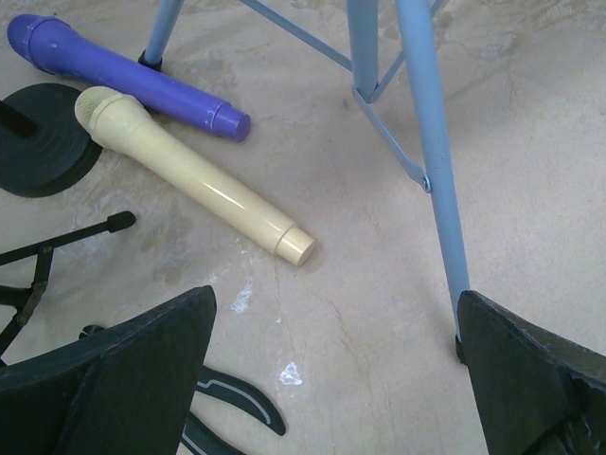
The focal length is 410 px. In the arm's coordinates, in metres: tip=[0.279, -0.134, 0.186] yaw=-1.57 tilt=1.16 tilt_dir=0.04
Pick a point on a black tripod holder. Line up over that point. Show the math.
Black tripod holder: pixel (42, 251)
Where the gripper would land: (362, 333)
Gap right in the image ≈ -0.230 m
Gap up in the image ≈ 0.052 m
Image right, in the arm's axes = (cos(yaw), sin(yaw)) = (cos(-1.57), sin(-1.57)) = (0.001, -1.000)
Image up, in the arm's axes = (-sin(yaw), cos(yaw)) = (1.000, 0.001)
Move = gap right * image right + gap up * image up = -0.230 * (0.001, -1.000) + 0.052 * (1.000, 0.001) = (0.052, 0.230) m
New position = tip + move = (0.279, -0.134) + (0.052, 0.230) = (0.331, 0.096) m
Distance to move = sqrt(0.052^2 + 0.230^2) = 0.236 m
Already lined up (within 0.02 m)? 0.236 >= 0.02, so no
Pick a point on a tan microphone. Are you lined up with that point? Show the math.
Tan microphone: pixel (191, 177)
Where the gripper would land: (362, 333)
Gap right in the image ≈ -0.133 m
Gap up in the image ≈ 0.116 m
Image right, in the arm's axes = (cos(yaw), sin(yaw)) = (cos(-1.57), sin(-1.57)) = (0.001, -1.000)
Image up, in the arm's axes = (-sin(yaw), cos(yaw)) = (1.000, 0.001)
Move = gap right * image right + gap up * image up = -0.133 * (0.001, -1.000) + 0.116 * (1.000, 0.001) = (0.116, 0.133) m
New position = tip + move = (0.279, -0.134) + (0.116, 0.133) = (0.395, -0.001) m
Distance to move = sqrt(0.116^2 + 0.133^2) = 0.176 m
Lined up (within 0.02 m)? 0.176 >= 0.02, so no
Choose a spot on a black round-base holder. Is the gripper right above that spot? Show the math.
Black round-base holder: pixel (36, 140)
Where the gripper would land: (362, 333)
Gap right in the image ≈ -0.286 m
Gap up in the image ≈ 0.160 m
Image right, in the arm's axes = (cos(yaw), sin(yaw)) = (cos(-1.57), sin(-1.57)) = (0.001, -1.000)
Image up, in the arm's axes = (-sin(yaw), cos(yaw)) = (1.000, 0.001)
Move = gap right * image right + gap up * image up = -0.286 * (0.001, -1.000) + 0.160 * (1.000, 0.001) = (0.160, 0.286) m
New position = tip + move = (0.279, -0.134) + (0.160, 0.286) = (0.439, 0.152) m
Distance to move = sqrt(0.160^2 + 0.286^2) = 0.328 m
Lined up (within 0.02 m)? 0.328 >= 0.02, so no
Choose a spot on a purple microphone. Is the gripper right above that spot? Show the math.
Purple microphone: pixel (129, 78)
Where the gripper would land: (362, 333)
Gap right in the image ≈ -0.202 m
Gap up in the image ≈ 0.211 m
Image right, in the arm's axes = (cos(yaw), sin(yaw)) = (cos(-1.57), sin(-1.57)) = (0.001, -1.000)
Image up, in the arm's axes = (-sin(yaw), cos(yaw)) = (1.000, 0.001)
Move = gap right * image right + gap up * image up = -0.202 * (0.001, -1.000) + 0.211 * (1.000, 0.001) = (0.211, 0.202) m
New position = tip + move = (0.279, -0.134) + (0.211, 0.202) = (0.490, 0.068) m
Distance to move = sqrt(0.211^2 + 0.202^2) = 0.292 m
Lined up (within 0.02 m)? 0.292 >= 0.02, so no
